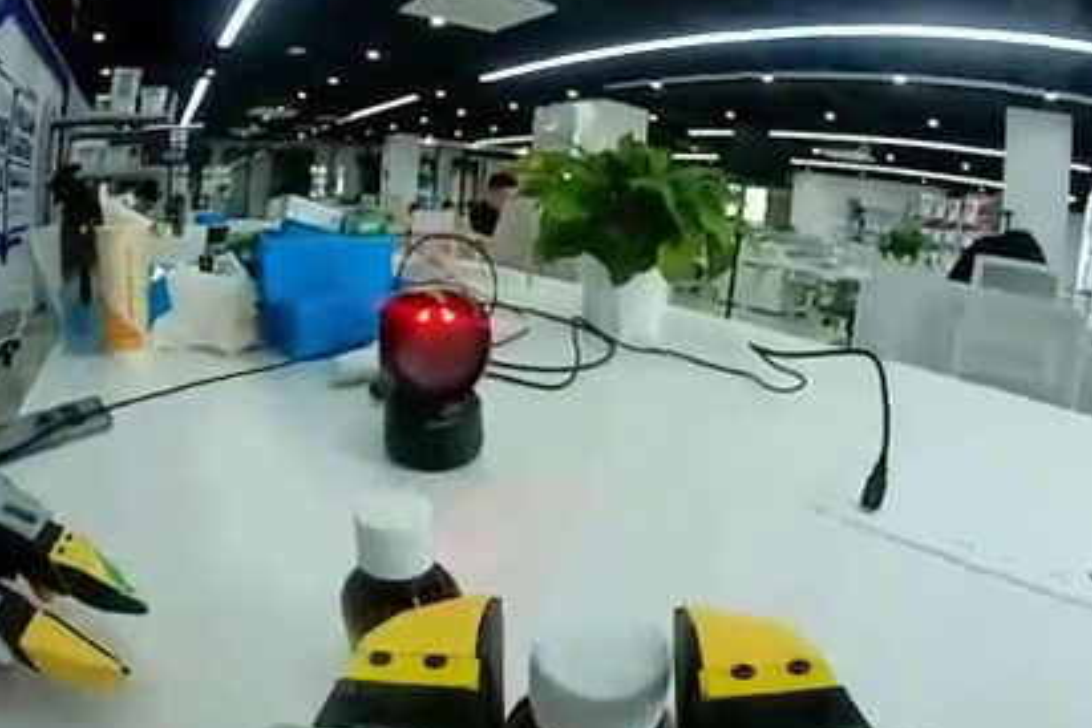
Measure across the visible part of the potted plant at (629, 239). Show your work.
Actual size ≈ 28.2 cm
Endpoints: (543, 258), (730, 218)
Apparent size = √((730 - 543)² + (258 - 218)²) = 191 px
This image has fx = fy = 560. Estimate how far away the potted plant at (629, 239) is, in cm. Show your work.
Depth = focal length × actual size / apparent size = 560 × 28.2 / 191 = 82.7 cm
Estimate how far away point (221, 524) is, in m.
0.286
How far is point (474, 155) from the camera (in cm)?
535.7
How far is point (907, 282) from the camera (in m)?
1.020
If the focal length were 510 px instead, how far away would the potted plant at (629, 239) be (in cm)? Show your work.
Depth = focal length × actual size / apparent size = 510 × 28.2 / 191 = 75.3 cm
